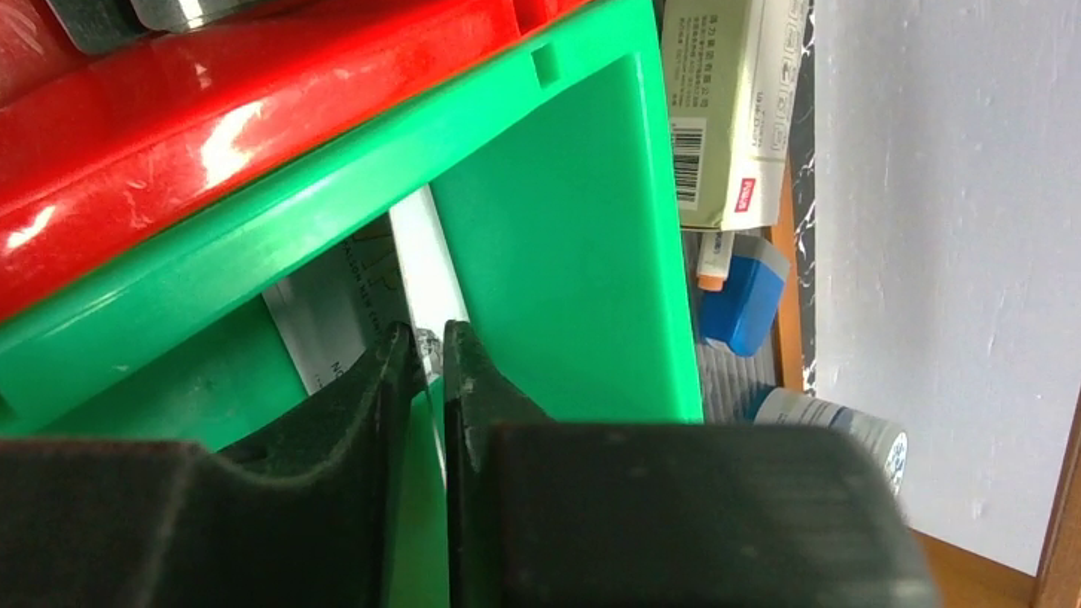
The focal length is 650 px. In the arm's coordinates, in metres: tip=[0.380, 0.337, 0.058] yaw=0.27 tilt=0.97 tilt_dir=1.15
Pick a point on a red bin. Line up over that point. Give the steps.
Red bin: at (124, 161)
Where the gripper would land: (338, 306)
Offset right in the image ≈ -0.072 m
Offset up in the image ≈ 0.043 m
Image right, in the arm's axes = (cos(yaw), sin(yaw)) = (cos(0.27), sin(0.27)) = (0.964, 0.267)
Image up, in the arm's axes = (-sin(yaw), cos(yaw)) = (-0.267, 0.964)
Move = offset right × image right + offset up × image up = -0.072 × (0.964, 0.267) + 0.043 × (-0.267, 0.964) = (-0.081, 0.022) m
Target = tip + move = (0.380, 0.337) + (-0.081, 0.022) = (0.299, 0.359) m
Distance to move = √((-0.081)² + 0.022²) = 0.084 m
Lined up already (within 0.02 m)? 0.084 ≥ 0.02, so no
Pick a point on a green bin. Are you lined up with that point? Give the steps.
Green bin: at (570, 193)
Where the gripper would land: (338, 306)
Offset right in the image ≈ 0.029 m
Offset up in the image ≈ 0.031 m
Image right, in the arm's axes = (cos(yaw), sin(yaw)) = (cos(0.27), sin(0.27)) = (0.964, 0.267)
Image up, in the arm's axes = (-sin(yaw), cos(yaw)) = (-0.267, 0.964)
Move = offset right × image right + offset up × image up = 0.029 × (0.964, 0.267) + 0.031 × (-0.267, 0.964) = (0.020, 0.038) m
Target = tip + move = (0.380, 0.337) + (0.020, 0.038) = (0.400, 0.375) m
Distance to move = √(0.020² + 0.038²) = 0.043 m
Lined up (within 0.02 m)? 0.043 ≥ 0.02, so no
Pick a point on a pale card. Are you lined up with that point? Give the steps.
Pale card: at (430, 251)
Where the gripper would land: (338, 306)
Offset right in the image ≈ 0.029 m
Offset up in the image ≈ 0.012 m
Image right, in the arm's axes = (cos(yaw), sin(yaw)) = (cos(0.27), sin(0.27)) = (0.964, 0.267)
Image up, in the arm's axes = (-sin(yaw), cos(yaw)) = (-0.267, 0.964)
Move = offset right × image right + offset up × image up = 0.029 × (0.964, 0.267) + 0.012 × (-0.267, 0.964) = (0.025, 0.019) m
Target = tip + move = (0.380, 0.337) + (0.025, 0.019) = (0.405, 0.356) m
Distance to move = √(0.025² + 0.019²) = 0.031 m
Lined up (within 0.02 m)? 0.031 ≥ 0.02, so no
